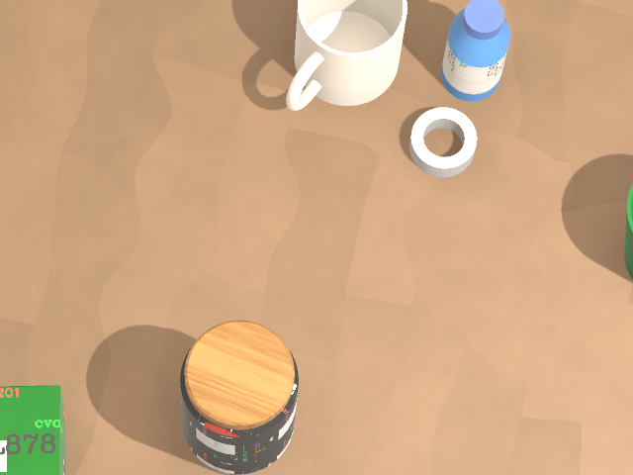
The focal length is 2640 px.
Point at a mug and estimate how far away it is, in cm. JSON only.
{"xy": [345, 36], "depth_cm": 208.1}
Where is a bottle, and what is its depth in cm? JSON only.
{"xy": [476, 50], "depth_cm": 199.0}
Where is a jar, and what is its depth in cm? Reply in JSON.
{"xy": [238, 397], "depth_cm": 184.7}
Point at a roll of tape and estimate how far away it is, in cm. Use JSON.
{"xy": [445, 122], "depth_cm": 205.0}
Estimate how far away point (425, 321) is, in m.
2.01
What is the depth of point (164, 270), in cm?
201.4
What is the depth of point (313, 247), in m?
2.02
